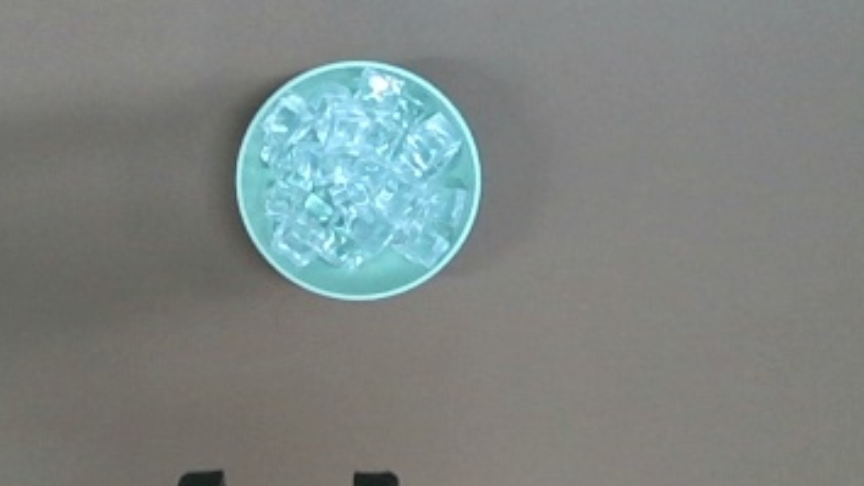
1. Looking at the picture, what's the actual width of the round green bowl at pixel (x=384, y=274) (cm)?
Approx. 13.4 cm.
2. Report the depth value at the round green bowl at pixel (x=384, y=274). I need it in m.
Approx. 0.540 m.
